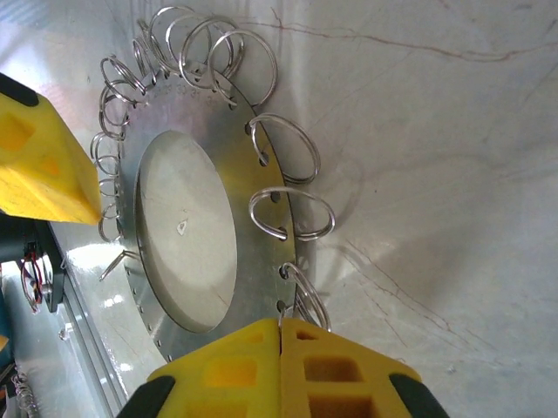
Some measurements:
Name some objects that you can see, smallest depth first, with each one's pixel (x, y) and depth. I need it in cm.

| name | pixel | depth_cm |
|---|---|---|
| silver metal ring | [306, 140] | 9.7 |
| silver metal ring | [317, 305] | 9.9 |
| silver metal ring | [281, 234] | 10.3 |
| silver metal ring | [257, 37] | 10.5 |
| silver metal ring | [234, 60] | 11.5 |
| metal ring plate | [173, 104] | 14.3 |
| silver metal ring | [152, 41] | 15.1 |
| silver metal ring | [140, 49] | 16.1 |
| silver metal ring | [119, 66] | 17.8 |

